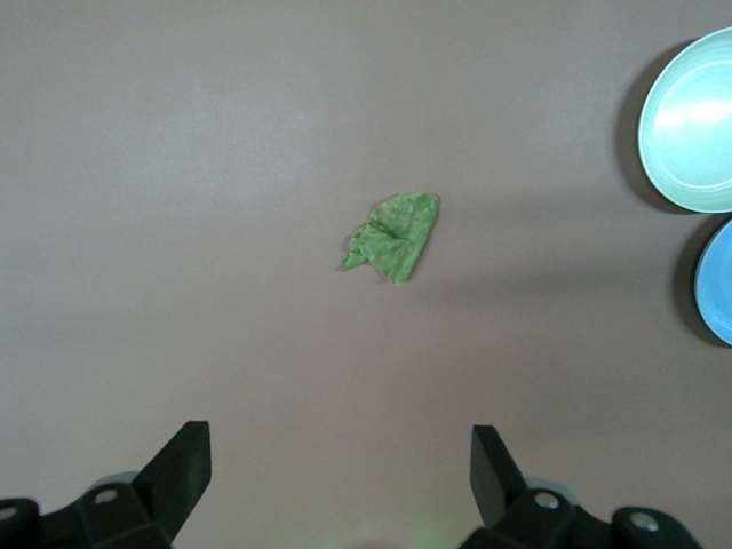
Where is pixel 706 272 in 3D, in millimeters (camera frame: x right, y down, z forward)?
(415, -8, 542)

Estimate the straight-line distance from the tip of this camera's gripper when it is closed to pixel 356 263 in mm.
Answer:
404

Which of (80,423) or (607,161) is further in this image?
(80,423)

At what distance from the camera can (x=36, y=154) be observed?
54.2 centimetres

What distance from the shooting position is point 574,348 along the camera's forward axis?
0.583m

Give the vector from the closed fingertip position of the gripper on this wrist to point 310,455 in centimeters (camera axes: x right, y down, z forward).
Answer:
(-7.4, 18.9, 46.6)

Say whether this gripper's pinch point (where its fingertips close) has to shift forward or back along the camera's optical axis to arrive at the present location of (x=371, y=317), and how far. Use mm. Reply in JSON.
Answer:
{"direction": "forward", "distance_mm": 416}

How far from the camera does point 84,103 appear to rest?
1.730 feet

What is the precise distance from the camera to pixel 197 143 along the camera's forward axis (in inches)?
21.06

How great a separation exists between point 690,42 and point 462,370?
18.30 inches

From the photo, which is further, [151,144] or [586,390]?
[586,390]

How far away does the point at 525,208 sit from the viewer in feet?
1.782

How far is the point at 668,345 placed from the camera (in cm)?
57.9

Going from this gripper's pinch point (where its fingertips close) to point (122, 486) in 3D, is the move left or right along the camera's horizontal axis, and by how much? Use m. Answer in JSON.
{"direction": "left", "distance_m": 0.051}

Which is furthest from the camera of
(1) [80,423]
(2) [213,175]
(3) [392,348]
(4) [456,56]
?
(1) [80,423]

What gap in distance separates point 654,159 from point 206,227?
544 mm

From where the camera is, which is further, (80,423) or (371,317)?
(80,423)

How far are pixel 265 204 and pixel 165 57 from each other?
202mm

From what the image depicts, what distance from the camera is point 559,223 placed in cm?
54.6

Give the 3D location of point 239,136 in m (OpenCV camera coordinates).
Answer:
(-0.157, -0.172, 0.532)

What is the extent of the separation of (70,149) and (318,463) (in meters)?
0.525

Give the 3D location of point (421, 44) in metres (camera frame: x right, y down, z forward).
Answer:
(0.059, -0.269, 0.504)

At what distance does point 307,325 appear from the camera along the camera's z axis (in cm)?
58.5

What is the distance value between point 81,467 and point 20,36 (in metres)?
0.574

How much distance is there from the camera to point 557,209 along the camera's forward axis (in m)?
0.543

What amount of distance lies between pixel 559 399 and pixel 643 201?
0.276 meters

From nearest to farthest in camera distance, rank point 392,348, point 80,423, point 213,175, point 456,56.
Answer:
point 456,56, point 213,175, point 392,348, point 80,423
